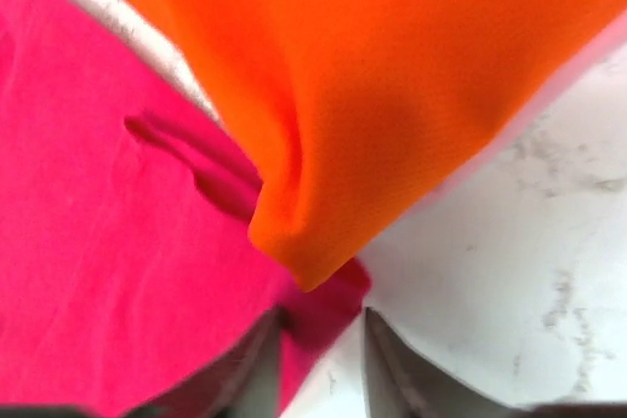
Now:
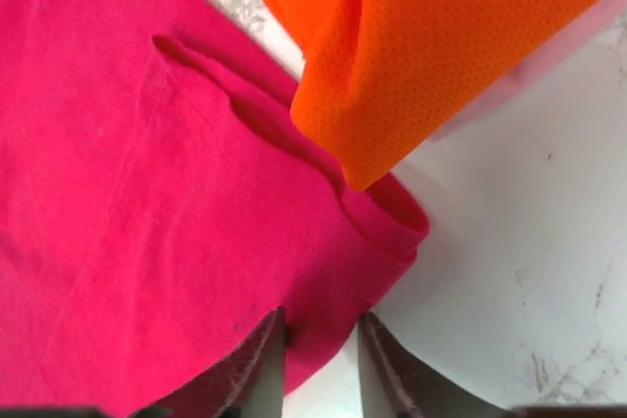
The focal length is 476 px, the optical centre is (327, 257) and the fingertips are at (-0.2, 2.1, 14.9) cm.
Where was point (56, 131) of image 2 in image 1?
[25, 196]
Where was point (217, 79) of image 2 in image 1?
[184, 157]
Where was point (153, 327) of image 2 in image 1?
[121, 386]
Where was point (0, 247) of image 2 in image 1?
out of view
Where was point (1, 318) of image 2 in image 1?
out of view
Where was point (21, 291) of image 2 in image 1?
out of view
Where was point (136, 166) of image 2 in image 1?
[106, 232]
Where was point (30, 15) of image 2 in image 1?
[4, 91]
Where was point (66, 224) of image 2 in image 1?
[33, 287]
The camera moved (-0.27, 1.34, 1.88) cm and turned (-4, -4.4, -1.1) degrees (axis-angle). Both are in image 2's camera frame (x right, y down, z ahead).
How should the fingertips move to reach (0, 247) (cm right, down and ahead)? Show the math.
Same point in image 1: out of view, so can't triangulate
Depth: about 27.0 cm
Right of the camera: about -18.8 cm
Down from the camera: about -0.6 cm
From the fingertips = (right, down, depth) - fingertips = (-18.8, -0.6, 27.0) - (-0.2, 2.1, 14.9) = (-18.6, -2.7, 12.1) cm
Between the fingers? no
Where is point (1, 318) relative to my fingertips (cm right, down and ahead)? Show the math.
Same point in image 1: out of view, so can't triangulate
Depth: about 28.2 cm
Right of the camera: about -19.6 cm
Down from the camera: about 3.6 cm
From the fingertips = (right, down, depth) - fingertips = (-19.6, 3.6, 28.2) - (-0.2, 2.1, 14.9) = (-19.4, 1.5, 13.3) cm
Between the fingers? no
